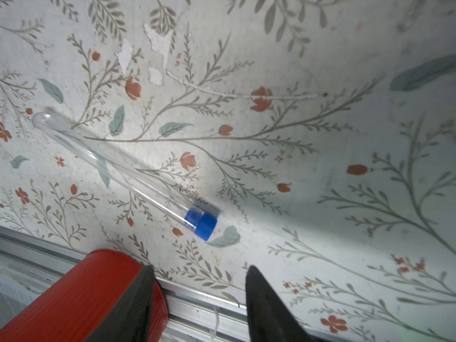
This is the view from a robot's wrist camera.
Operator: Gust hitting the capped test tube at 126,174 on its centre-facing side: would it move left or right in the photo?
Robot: left
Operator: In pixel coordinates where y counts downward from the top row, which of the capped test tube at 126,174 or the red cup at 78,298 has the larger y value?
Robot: the red cup
